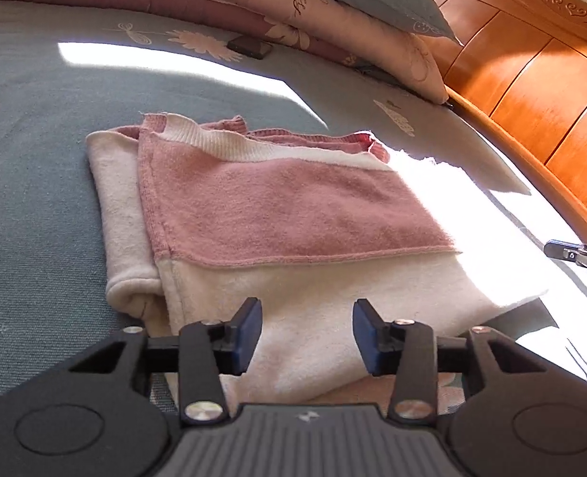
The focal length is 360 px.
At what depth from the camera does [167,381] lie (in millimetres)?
149

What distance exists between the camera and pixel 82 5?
0.518 meters

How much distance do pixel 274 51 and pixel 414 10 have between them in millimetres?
415

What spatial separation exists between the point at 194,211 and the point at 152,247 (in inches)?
2.01

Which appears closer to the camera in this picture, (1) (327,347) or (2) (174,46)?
(1) (327,347)

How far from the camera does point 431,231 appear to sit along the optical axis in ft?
1.140

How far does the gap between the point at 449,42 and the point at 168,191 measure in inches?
51.98

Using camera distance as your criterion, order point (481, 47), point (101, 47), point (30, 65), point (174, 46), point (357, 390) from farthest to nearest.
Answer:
point (481, 47) → point (174, 46) → point (101, 47) → point (30, 65) → point (357, 390)

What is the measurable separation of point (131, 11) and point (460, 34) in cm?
113.3

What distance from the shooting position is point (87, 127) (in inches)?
10.36

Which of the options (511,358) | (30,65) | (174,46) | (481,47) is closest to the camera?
(511,358)

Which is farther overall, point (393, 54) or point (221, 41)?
point (393, 54)

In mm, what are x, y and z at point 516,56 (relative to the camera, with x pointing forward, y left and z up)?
(902, -739, 602)

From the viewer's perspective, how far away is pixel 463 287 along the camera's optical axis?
1.012 ft

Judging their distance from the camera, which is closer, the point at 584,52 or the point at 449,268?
the point at 449,268

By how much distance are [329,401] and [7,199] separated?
23.9 cm

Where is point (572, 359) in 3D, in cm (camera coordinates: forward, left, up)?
(31.3, -33.4, -15.2)

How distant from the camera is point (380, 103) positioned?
704 millimetres

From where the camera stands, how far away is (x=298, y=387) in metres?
0.182

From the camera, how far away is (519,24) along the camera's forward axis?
0.893 metres

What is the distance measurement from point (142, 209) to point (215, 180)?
7.7cm

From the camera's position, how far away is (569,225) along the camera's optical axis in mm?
760

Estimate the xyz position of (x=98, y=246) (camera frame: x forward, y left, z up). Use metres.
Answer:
(0.192, 0.118, -0.006)
